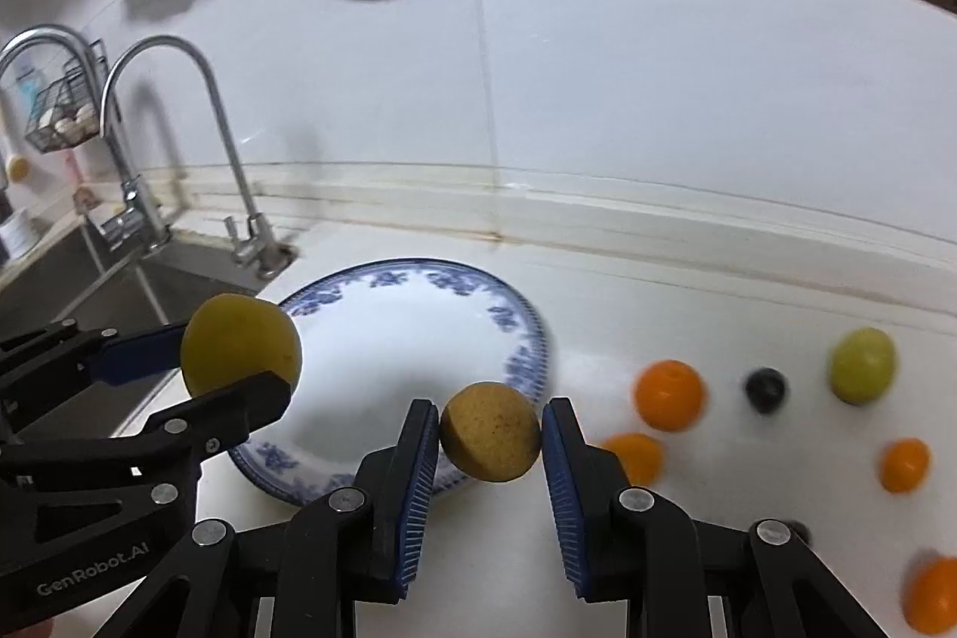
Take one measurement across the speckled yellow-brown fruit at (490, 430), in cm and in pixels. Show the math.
True size ≈ 2.6 cm
Opposite edges: (490, 382), (490, 482)
Size in pixels = 482 - 382 = 100 px
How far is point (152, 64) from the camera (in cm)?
47.5
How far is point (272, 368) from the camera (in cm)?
15.1
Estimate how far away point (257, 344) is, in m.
0.146
